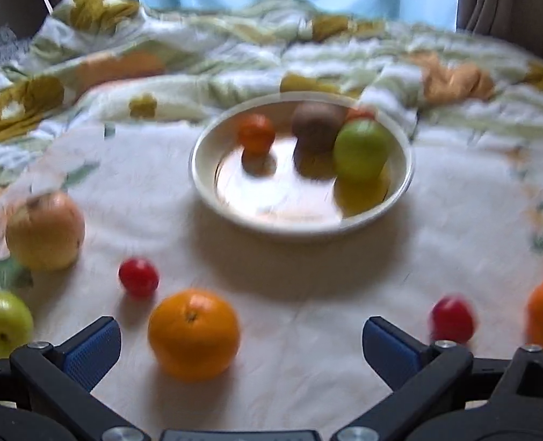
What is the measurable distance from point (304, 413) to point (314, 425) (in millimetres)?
10

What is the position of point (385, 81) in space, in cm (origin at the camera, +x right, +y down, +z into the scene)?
(23.2, -27.7, 75.0)

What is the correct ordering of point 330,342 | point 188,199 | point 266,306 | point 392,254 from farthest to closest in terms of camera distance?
point 188,199 → point 392,254 → point 266,306 → point 330,342

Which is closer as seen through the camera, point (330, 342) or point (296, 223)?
point (330, 342)

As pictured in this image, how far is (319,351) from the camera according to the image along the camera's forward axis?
250 millimetres

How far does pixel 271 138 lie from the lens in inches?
14.74

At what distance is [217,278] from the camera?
0.295 m

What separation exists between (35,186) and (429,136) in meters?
0.672

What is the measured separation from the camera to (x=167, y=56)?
0.913 m

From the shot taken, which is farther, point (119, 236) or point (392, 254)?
point (119, 236)

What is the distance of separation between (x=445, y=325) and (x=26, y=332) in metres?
0.291

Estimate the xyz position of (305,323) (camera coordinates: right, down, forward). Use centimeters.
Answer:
(2.4, 7.0, 26.5)

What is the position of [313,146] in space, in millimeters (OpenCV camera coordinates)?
(40, -69, 369)

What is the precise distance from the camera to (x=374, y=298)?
275 millimetres

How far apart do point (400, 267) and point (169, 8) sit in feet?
4.731

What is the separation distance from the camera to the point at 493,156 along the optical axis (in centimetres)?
38.6

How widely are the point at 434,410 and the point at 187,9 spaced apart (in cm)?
152.7

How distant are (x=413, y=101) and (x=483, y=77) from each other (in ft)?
0.784

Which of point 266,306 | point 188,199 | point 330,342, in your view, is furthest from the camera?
point 188,199

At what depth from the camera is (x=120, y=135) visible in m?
0.449

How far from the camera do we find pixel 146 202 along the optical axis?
1.179 feet

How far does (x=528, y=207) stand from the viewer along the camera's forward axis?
1.065ft

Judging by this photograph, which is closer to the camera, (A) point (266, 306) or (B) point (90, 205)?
(A) point (266, 306)
